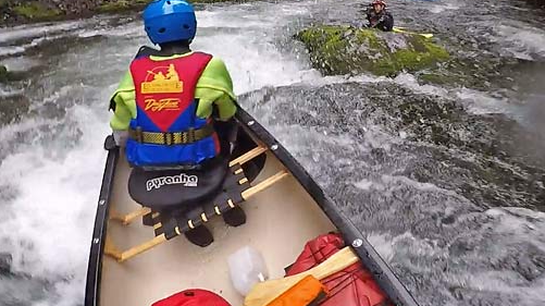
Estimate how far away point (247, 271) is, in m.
2.94
